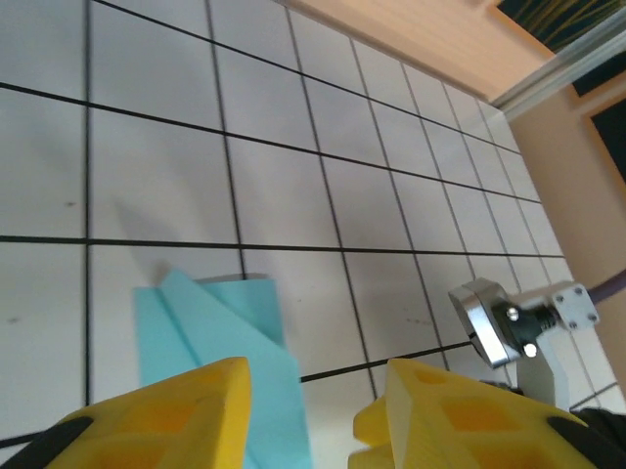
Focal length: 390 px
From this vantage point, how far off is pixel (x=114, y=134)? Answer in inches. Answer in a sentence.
The depth of pixel (x=114, y=134) is 10.3 in.
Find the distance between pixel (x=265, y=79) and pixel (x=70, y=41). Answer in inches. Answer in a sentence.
The estimated distance from pixel (x=70, y=41) to pixel (x=265, y=79) is 6.4 in.
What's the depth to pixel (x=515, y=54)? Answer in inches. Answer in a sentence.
In camera coordinates, pixel (x=515, y=54) has a depth of 26.0 in.
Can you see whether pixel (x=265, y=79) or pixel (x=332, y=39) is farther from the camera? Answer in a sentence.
Of pixel (x=265, y=79) and pixel (x=332, y=39), the more remote from the camera is pixel (x=332, y=39).
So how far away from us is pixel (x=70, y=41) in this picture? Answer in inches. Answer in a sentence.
The distance from the camera to pixel (x=70, y=41) is 10.6 in.
